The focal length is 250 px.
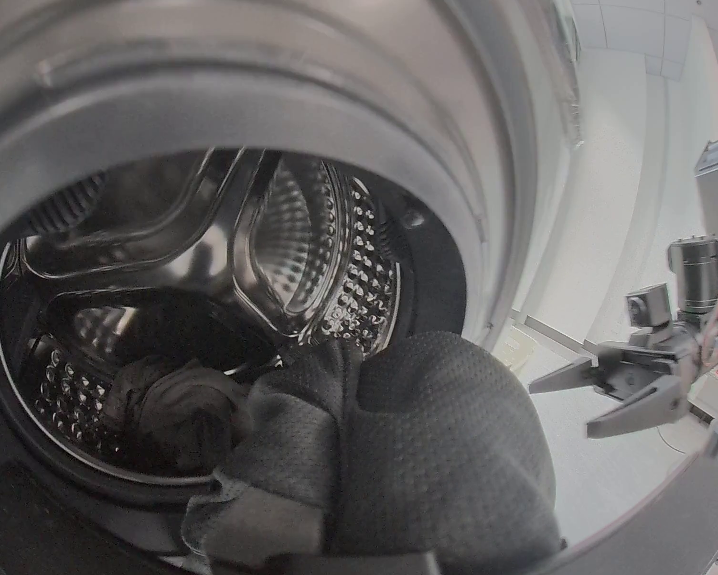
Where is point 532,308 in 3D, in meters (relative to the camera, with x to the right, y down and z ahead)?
(1.533, 0.205, 1.950)

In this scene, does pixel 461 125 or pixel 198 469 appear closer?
pixel 461 125

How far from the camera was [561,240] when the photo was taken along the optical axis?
1.747 m

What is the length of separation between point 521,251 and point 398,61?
182mm

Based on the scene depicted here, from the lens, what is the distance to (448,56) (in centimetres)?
6.4

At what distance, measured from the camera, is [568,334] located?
5.681ft

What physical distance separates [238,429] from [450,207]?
279 mm

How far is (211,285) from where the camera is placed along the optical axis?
12.27 inches

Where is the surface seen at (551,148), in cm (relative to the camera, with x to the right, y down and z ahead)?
(15.1, -10.4, 14.6)

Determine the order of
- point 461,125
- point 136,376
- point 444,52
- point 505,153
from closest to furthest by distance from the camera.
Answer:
point 444,52
point 461,125
point 505,153
point 136,376

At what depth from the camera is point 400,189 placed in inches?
3.12

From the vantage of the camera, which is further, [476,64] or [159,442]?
[159,442]

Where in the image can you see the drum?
(294,234)

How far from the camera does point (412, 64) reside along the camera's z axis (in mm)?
59

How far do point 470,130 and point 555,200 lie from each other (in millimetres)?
191

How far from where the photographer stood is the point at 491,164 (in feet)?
0.367

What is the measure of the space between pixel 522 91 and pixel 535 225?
0.384ft

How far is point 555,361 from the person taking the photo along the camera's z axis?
147.2 centimetres
